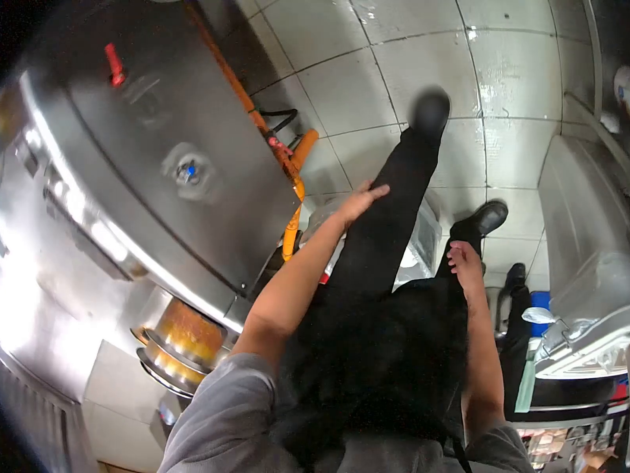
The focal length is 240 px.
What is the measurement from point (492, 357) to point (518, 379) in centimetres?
83.3

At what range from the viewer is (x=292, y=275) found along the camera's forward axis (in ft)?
1.314

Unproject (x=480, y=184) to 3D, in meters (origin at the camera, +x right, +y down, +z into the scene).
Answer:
(0.652, -0.214, 0.786)

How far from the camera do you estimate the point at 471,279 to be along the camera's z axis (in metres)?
0.439

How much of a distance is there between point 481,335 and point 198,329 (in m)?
0.748

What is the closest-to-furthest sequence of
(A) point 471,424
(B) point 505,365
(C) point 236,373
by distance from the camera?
(C) point 236,373
(A) point 471,424
(B) point 505,365

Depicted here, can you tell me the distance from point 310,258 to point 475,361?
14.86 inches

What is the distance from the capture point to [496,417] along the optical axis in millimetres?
245

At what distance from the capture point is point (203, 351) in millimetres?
656

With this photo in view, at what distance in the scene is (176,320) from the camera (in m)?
0.637

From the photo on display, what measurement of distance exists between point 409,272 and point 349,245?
1.805 ft

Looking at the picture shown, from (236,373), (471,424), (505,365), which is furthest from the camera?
(505,365)

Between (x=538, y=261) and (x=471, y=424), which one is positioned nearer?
(x=471, y=424)

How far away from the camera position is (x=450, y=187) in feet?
2.834

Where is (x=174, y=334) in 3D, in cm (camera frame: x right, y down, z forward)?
(-44.5, 29.5, 61.8)

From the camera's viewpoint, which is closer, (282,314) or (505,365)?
(282,314)

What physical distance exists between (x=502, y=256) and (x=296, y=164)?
1.096 meters

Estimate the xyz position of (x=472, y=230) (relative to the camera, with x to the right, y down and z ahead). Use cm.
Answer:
(65.2, -2.7, 85.6)

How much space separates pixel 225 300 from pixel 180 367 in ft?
1.124

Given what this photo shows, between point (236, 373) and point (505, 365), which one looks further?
point (505, 365)

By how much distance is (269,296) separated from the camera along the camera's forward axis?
37.5cm

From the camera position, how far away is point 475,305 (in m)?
0.409

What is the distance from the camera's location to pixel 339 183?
3.712 ft
